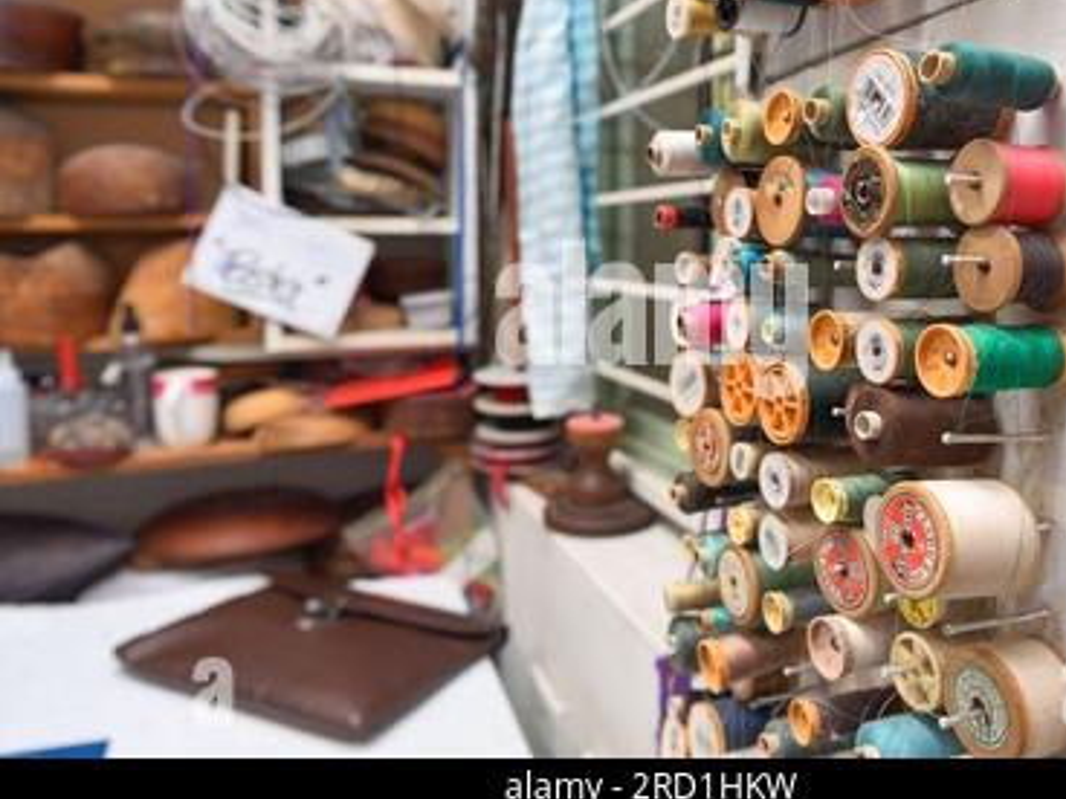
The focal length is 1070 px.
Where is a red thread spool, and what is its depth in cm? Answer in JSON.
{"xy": [1009, 186], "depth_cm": 33.9}
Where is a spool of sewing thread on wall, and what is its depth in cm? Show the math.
Position in the image: (913, 108)
Opposite edges: (847, 88), (1006, 137)
Span in the image = sqrt((1006 - 847)**2 + (137 - 88)**2) = 166 px
True span ~ 5.5 cm
Distance = focal length * true span / span in the image = 1070 * 5.5 / 166 = 35.5 cm
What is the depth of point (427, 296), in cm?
99.6
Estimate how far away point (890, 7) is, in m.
0.420
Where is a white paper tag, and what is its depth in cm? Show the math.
Position in the image: (279, 261)
Opposite edges: (201, 235), (357, 288)
Span in the image = sqrt((357 - 201)**2 + (288 - 235)**2) = 165 px
True span ~ 14.0 cm
Distance = focal length * true span / span in the image = 1070 * 14.0 / 165 = 90.8 cm
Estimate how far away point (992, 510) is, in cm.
35.1
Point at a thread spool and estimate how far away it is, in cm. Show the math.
Position in the image: (957, 539)
Opposite edges: (879, 531), (1041, 548)
Span in the image = sqrt((1041 - 879)**2 + (548 - 531)**2) = 163 px
True span ~ 5.3 cm
Distance = focal length * true span / span in the image = 1070 * 5.3 / 163 = 34.8 cm
